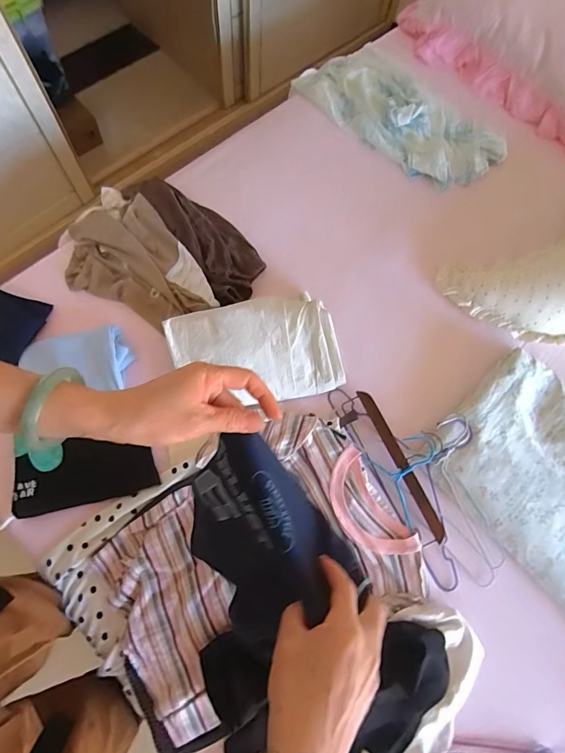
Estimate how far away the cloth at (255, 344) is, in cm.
80.9
